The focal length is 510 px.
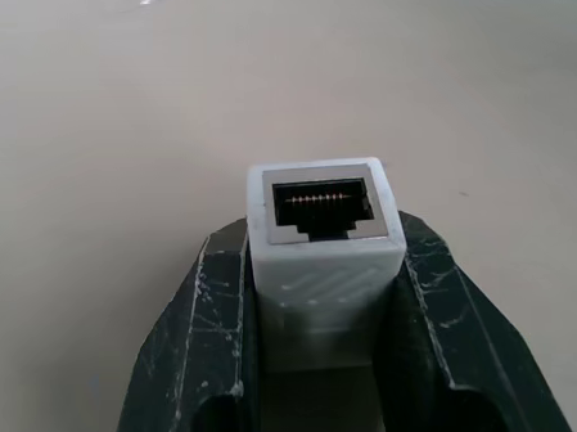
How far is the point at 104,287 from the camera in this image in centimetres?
10.1

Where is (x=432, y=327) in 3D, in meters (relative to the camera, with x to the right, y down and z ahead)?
(0.017, 0.014, 0.063)

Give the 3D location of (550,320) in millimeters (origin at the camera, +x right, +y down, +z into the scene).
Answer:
(50, 20, 100)

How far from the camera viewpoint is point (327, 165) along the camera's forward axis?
0.251 ft

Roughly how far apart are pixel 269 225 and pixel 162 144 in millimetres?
68

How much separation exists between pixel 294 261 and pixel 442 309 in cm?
2.0

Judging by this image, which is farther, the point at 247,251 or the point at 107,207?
the point at 107,207

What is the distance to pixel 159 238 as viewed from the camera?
0.358 ft

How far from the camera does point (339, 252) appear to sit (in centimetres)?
6.7

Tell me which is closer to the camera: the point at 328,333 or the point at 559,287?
the point at 328,333

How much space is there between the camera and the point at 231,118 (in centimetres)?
13.6

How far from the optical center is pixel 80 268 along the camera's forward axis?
104 millimetres

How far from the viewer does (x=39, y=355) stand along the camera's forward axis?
0.300 ft

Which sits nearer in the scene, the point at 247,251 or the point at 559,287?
the point at 247,251

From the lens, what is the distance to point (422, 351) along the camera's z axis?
6.2 cm

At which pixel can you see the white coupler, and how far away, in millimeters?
(323,232), 73 millimeters

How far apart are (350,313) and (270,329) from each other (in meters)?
0.012
